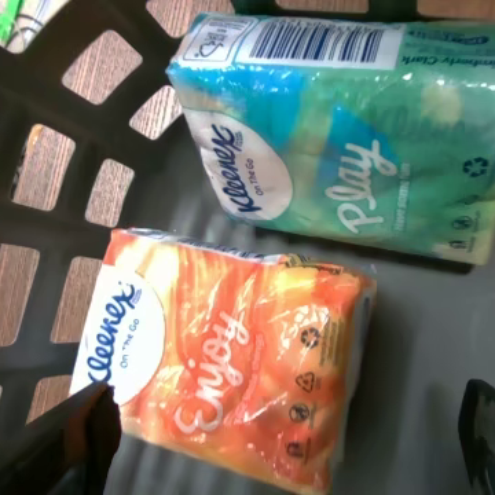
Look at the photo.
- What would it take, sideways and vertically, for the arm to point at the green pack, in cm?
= 1.5 right, then 5.6 up
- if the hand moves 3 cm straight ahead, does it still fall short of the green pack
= Nope
